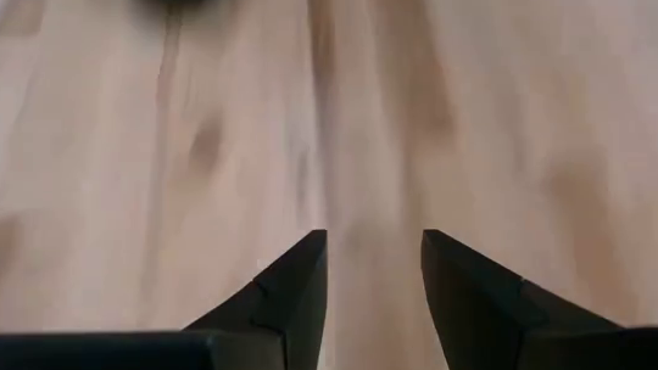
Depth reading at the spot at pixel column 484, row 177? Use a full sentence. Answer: The distance between the camera and the spot at pixel column 484, row 177 comes out to 23.3 cm.
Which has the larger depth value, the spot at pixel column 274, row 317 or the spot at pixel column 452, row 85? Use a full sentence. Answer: In this photo, of the spot at pixel column 274, row 317 and the spot at pixel column 452, row 85, the more distant one is the spot at pixel column 452, row 85.
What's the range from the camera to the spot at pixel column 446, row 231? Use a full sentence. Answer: The distance from the camera to the spot at pixel column 446, row 231 is 21.8 cm.
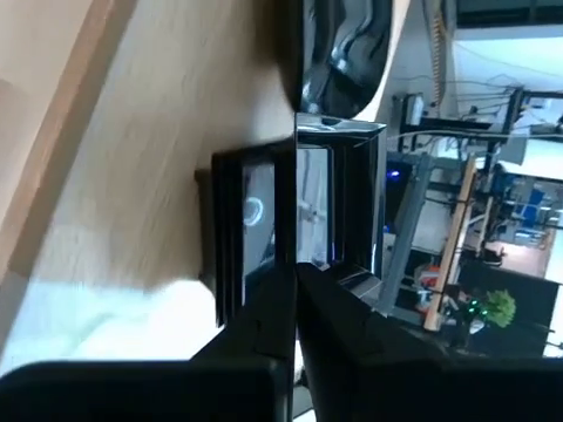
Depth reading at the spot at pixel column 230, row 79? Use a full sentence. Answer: The distance between the camera and the spot at pixel column 230, row 79 comes out to 12.6 cm.
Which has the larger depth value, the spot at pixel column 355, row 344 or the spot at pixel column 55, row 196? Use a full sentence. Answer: In this photo, of the spot at pixel column 355, row 344 and the spot at pixel column 55, row 196, the more distant one is the spot at pixel column 55, row 196.
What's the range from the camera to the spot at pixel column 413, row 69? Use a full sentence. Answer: The distance from the camera to the spot at pixel column 413, row 69 is 351.4 cm.
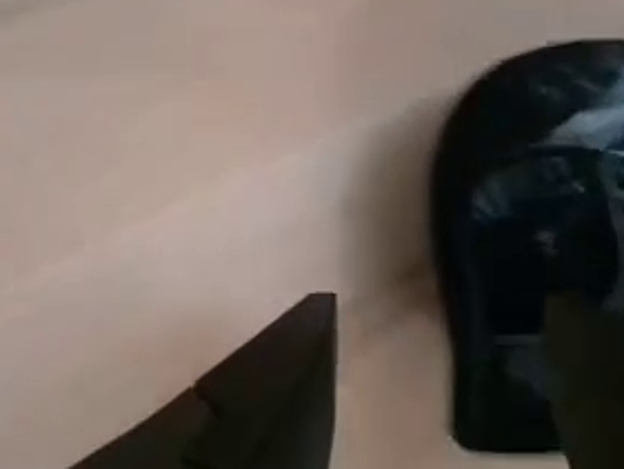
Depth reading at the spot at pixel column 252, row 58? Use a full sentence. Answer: The distance between the camera and the spot at pixel column 252, row 58 comes out to 15.2 cm.
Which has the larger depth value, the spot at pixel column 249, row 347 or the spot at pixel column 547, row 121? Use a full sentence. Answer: In this photo, of the spot at pixel column 249, row 347 and the spot at pixel column 547, row 121, the more distant one is the spot at pixel column 547, row 121.
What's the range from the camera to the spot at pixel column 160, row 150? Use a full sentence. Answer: The distance from the camera to the spot at pixel column 160, row 150 is 14.4 cm.
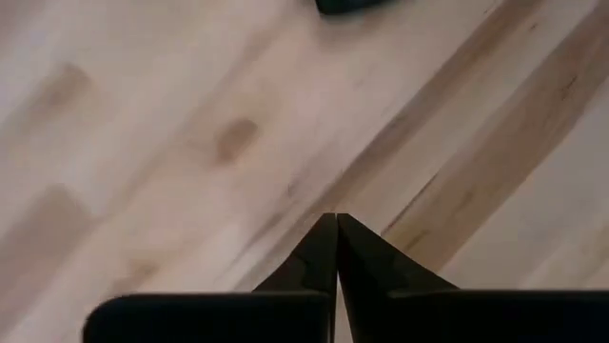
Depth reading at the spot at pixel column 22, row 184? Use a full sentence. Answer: The distance between the camera and the spot at pixel column 22, row 184 comes out to 20.5 cm.
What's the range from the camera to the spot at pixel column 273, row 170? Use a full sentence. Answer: The distance from the camera to the spot at pixel column 273, row 170 is 20.1 cm.
